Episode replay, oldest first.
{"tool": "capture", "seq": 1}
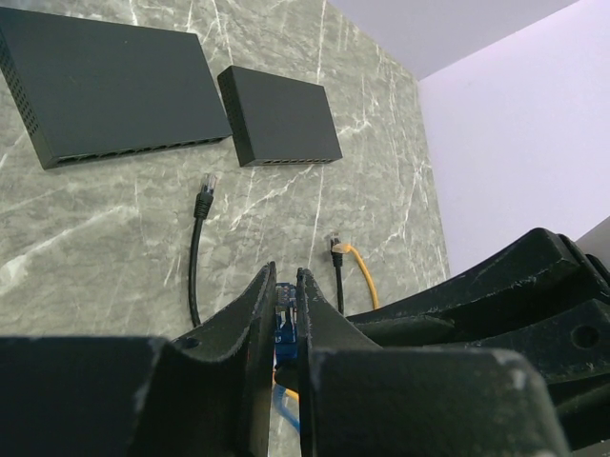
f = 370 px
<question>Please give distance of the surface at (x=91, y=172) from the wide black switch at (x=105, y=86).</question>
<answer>2.5 in</answer>
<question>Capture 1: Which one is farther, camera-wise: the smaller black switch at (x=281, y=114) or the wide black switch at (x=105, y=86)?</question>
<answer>the smaller black switch</answer>
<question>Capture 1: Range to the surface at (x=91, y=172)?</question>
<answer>10.9 in</answer>
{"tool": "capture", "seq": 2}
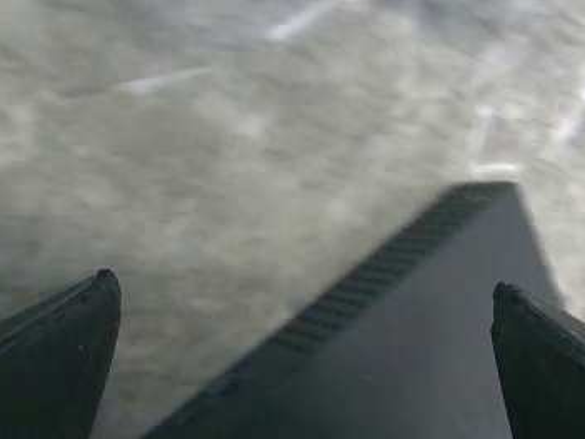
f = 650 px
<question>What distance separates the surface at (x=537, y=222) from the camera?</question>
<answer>9.4 in</answer>
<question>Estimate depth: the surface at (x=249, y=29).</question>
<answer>7.0 in</answer>
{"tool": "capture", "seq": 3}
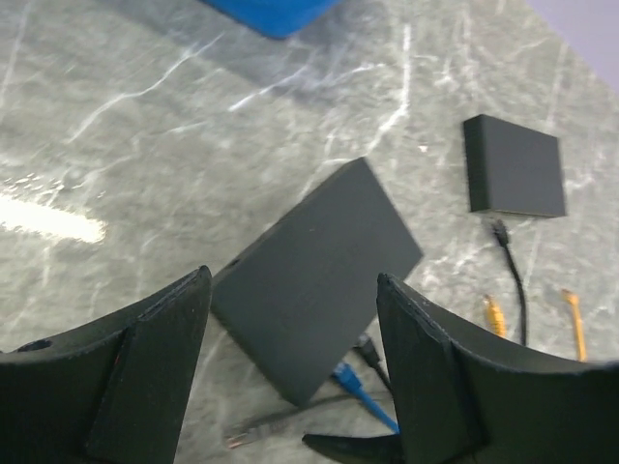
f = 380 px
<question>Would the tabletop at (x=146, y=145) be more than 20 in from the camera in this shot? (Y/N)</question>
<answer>N</answer>
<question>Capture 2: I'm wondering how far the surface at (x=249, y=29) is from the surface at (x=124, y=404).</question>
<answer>4.0 in</answer>
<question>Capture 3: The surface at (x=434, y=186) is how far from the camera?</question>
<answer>14.6 in</answer>
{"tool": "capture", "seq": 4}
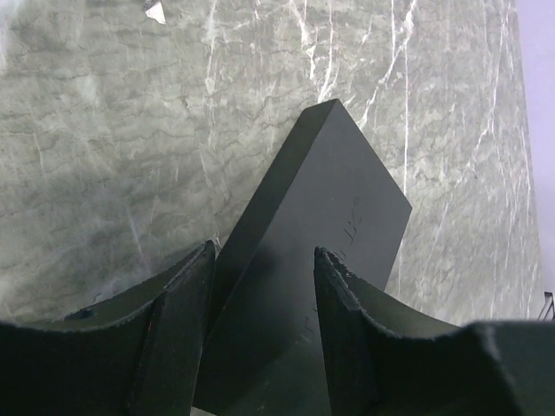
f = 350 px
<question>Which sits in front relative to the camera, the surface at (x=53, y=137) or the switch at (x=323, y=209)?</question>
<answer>the surface at (x=53, y=137)</answer>
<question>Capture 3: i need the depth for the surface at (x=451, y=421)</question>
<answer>2.8 in</answer>
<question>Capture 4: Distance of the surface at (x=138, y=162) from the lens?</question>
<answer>5.5 in</answer>
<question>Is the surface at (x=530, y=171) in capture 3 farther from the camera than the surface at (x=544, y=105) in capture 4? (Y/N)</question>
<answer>N</answer>
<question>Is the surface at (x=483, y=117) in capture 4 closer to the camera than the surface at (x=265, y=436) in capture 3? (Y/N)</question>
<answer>N</answer>
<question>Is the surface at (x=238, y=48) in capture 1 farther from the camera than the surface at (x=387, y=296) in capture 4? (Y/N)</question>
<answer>Y</answer>
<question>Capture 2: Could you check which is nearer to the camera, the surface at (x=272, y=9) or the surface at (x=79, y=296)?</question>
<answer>the surface at (x=79, y=296)</answer>
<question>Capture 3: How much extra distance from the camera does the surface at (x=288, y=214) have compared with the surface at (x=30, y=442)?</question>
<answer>8.2 in</answer>
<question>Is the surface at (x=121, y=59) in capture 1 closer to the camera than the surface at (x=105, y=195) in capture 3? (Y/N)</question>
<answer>N</answer>
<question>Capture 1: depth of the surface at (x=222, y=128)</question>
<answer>13.7 in</answer>
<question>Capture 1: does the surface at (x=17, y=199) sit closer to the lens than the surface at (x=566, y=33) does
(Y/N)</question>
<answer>Y</answer>
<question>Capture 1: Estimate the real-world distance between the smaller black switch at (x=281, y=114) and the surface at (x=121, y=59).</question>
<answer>6.9 in</answer>
